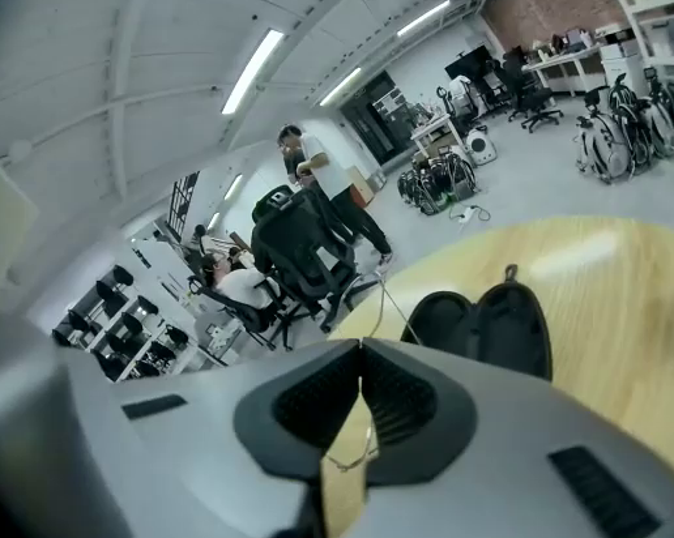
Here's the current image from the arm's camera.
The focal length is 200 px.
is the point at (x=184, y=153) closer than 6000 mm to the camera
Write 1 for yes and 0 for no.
1
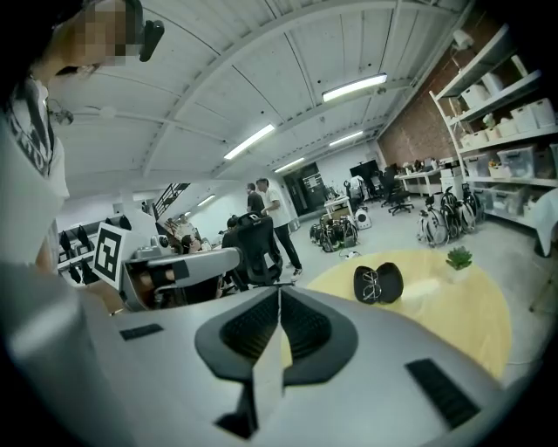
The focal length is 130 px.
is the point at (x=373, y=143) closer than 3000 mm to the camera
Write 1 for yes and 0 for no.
0
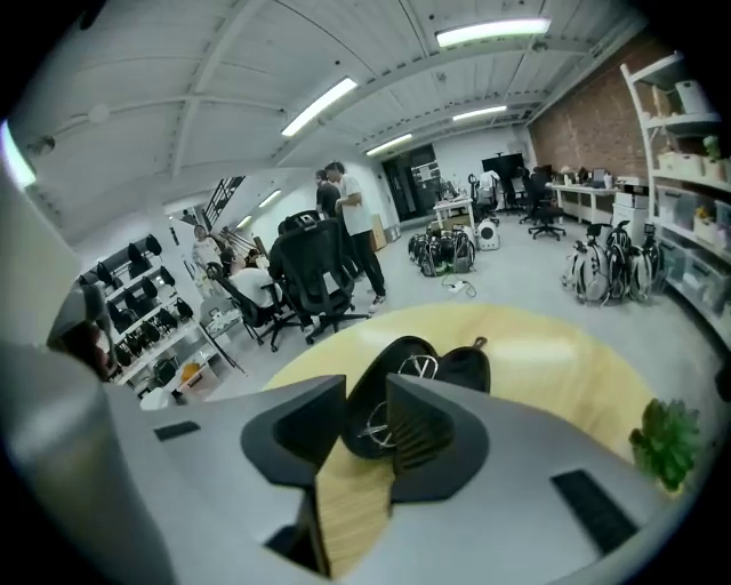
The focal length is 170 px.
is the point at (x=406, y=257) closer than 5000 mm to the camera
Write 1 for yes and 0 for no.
1
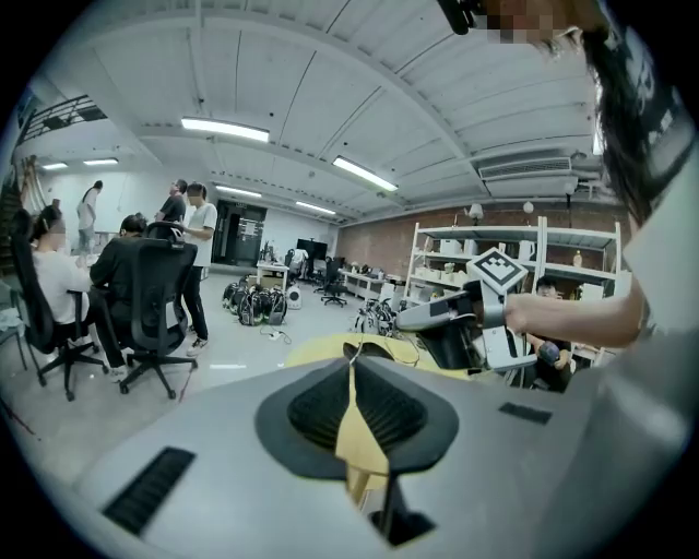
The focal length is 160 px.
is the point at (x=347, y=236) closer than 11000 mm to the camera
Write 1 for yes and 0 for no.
1
